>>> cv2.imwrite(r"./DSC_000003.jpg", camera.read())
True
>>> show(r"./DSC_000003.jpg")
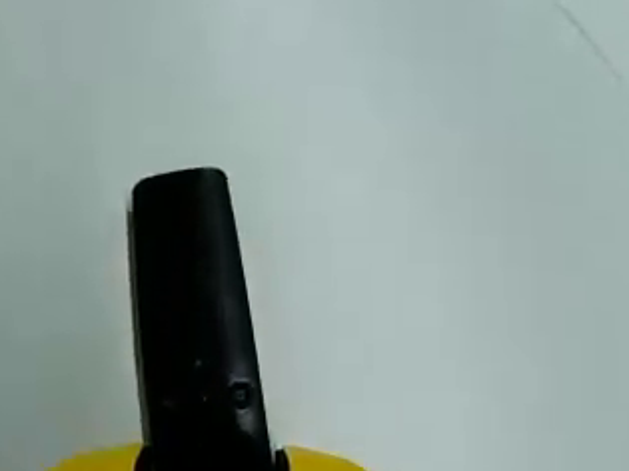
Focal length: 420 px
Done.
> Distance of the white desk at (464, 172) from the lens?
194 millimeters
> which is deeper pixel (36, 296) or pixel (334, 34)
Pixel (334, 34)
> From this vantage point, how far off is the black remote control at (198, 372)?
118 millimeters
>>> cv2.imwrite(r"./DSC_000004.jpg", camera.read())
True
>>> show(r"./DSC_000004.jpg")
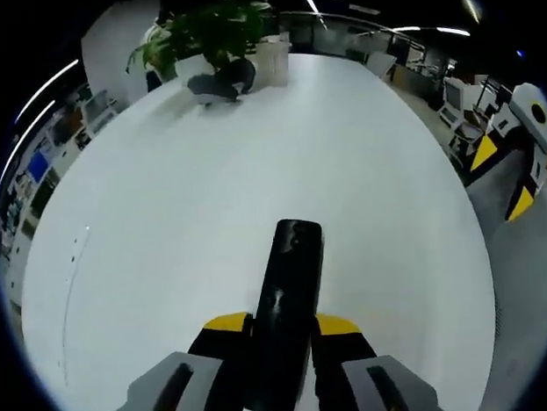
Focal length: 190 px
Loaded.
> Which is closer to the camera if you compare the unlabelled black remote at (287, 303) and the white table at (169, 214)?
The unlabelled black remote
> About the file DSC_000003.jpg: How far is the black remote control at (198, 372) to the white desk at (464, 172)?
149 millimeters
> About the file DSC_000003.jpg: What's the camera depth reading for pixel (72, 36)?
196 millimeters
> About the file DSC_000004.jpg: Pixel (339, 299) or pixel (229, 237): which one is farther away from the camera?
Pixel (229, 237)
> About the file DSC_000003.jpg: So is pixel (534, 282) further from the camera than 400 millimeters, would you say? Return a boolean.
False
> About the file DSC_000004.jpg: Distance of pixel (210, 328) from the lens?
75 millimeters
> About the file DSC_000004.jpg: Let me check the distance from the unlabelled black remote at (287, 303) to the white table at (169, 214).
151 millimeters
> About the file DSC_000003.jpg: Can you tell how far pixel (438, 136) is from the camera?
201 millimeters
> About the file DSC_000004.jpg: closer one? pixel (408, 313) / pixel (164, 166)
Pixel (408, 313)
